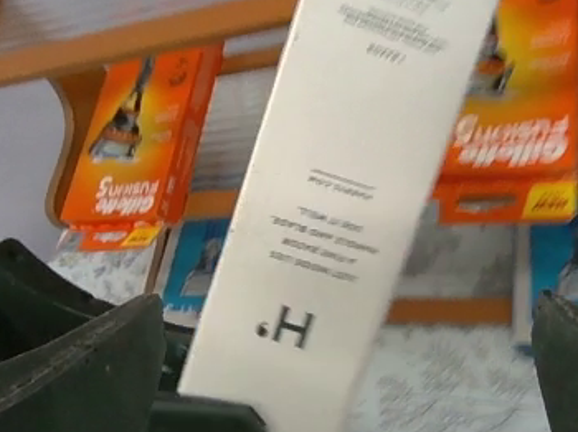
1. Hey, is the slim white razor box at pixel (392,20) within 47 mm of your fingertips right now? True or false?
false
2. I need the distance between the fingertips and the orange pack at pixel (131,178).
approximately 379 mm
